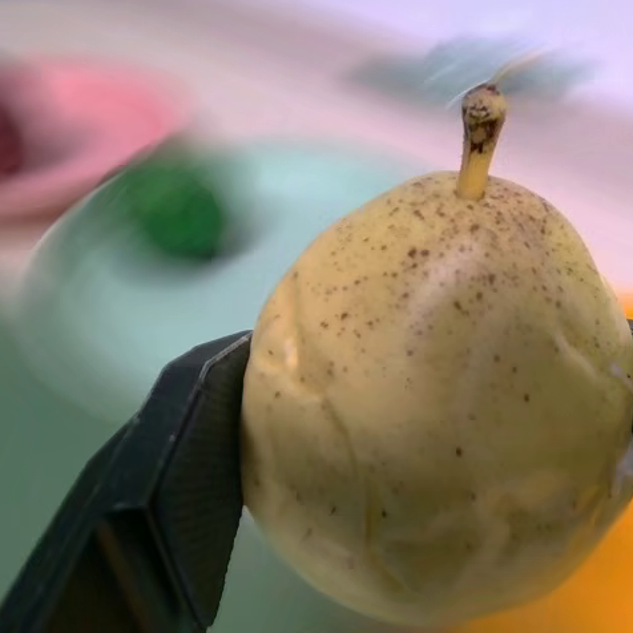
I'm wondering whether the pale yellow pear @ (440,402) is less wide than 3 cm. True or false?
false

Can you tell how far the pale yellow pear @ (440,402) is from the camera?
It's about 0.066 m away.

